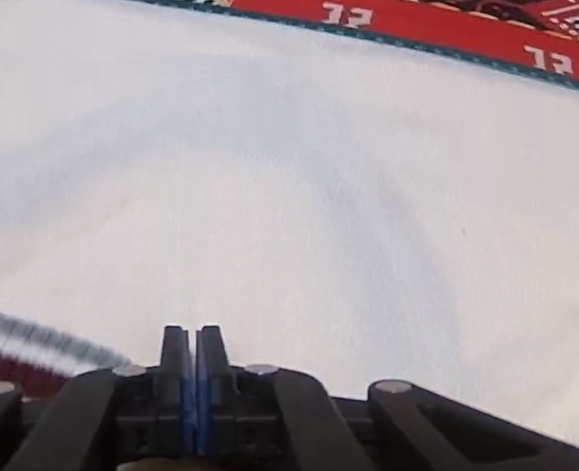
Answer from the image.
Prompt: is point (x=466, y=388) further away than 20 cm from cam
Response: no

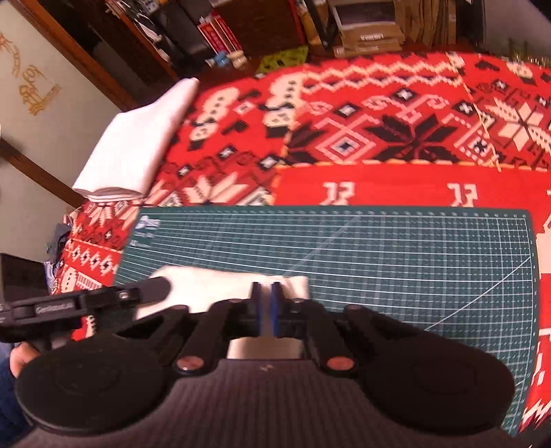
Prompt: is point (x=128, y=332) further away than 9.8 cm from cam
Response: no

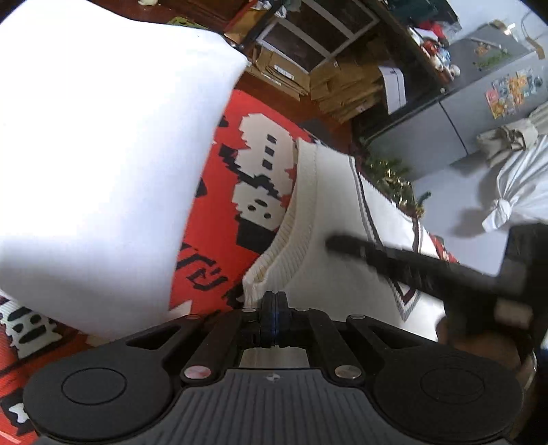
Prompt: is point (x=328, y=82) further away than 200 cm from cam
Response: no

